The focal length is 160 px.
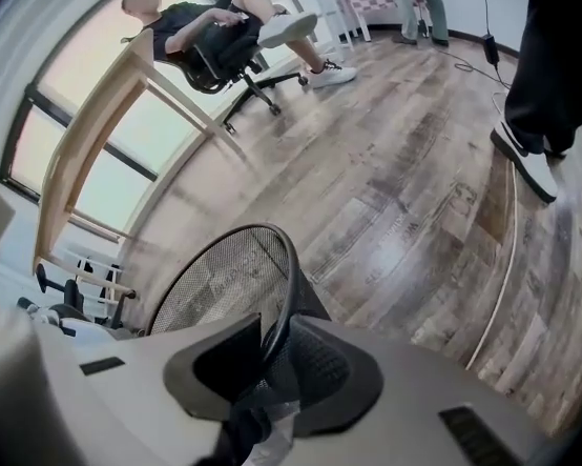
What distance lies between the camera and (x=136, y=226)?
44.48 inches

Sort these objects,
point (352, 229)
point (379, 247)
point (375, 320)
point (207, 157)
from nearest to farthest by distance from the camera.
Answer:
point (375, 320), point (379, 247), point (352, 229), point (207, 157)

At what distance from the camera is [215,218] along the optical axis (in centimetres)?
65.9

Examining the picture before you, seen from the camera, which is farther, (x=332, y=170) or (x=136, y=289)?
(x=136, y=289)

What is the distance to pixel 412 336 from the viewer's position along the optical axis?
255 mm

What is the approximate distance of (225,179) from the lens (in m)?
0.757

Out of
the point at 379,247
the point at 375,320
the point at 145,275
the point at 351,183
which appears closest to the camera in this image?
the point at 375,320

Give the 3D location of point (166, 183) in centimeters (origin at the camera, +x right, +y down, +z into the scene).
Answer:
(-111.0, -45.9, 115.9)

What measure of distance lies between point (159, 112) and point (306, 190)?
1663mm

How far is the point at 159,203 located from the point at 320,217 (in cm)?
143.2

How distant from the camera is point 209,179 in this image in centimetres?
84.0

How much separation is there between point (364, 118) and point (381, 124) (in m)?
0.087

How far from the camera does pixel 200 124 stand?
107.4cm

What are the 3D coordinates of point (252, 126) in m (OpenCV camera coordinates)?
(-0.235, -0.683, 0.896)

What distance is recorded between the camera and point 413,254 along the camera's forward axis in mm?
320

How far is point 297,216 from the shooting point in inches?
19.16

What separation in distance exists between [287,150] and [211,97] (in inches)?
54.96

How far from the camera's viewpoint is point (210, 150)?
1.029 meters

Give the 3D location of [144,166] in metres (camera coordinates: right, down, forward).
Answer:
(-1.445, -0.685, 1.153)

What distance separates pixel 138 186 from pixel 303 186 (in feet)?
5.798

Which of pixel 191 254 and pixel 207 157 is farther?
pixel 207 157

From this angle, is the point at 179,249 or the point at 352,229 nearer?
the point at 352,229

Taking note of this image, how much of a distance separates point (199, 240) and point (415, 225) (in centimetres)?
78.7
